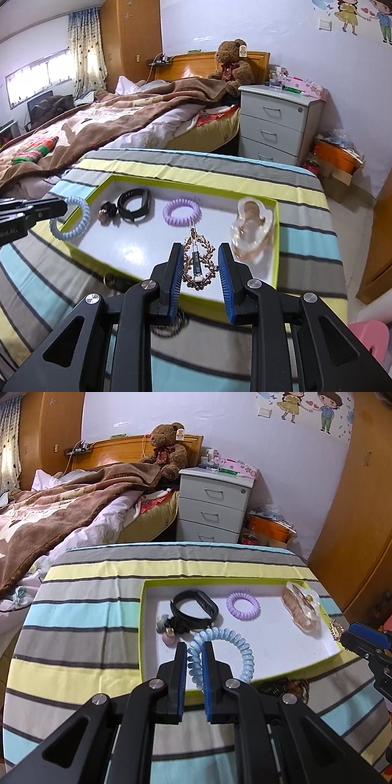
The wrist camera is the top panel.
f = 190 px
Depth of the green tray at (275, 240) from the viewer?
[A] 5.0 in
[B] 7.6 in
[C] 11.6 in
B
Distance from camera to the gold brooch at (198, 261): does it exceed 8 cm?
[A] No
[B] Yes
B
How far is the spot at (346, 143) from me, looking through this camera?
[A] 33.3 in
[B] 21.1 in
A
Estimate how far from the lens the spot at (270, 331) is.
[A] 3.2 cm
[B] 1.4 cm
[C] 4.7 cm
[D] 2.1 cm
C
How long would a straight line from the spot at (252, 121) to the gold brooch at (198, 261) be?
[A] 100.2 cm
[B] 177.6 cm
A
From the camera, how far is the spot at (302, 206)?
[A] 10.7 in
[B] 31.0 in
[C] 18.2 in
A
